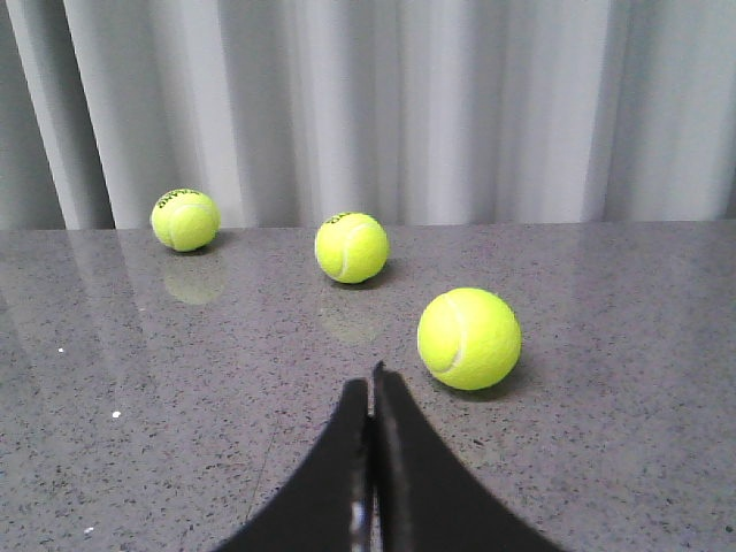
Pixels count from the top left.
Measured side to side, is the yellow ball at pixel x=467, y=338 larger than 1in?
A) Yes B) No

A)

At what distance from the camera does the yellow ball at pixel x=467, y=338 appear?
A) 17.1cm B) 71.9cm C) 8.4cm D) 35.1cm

D)

